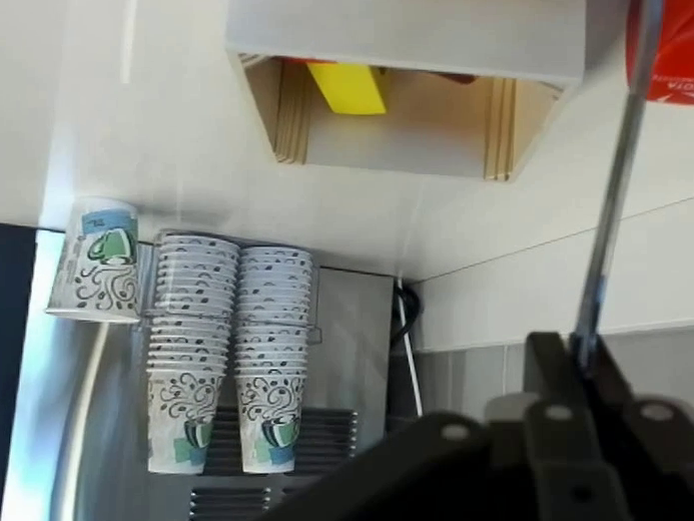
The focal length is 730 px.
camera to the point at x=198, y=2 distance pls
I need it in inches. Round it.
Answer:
The depth is 15 inches.
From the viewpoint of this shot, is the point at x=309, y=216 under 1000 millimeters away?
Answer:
Yes
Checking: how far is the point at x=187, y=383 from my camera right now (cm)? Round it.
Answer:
87 centimeters.
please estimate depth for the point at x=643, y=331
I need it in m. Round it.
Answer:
Its depth is about 0.66 meters.
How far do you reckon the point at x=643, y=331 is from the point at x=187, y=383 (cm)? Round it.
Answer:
Roughly 51 centimeters in a straight line.
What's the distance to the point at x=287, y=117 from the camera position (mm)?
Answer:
Maybe 396 millimeters.
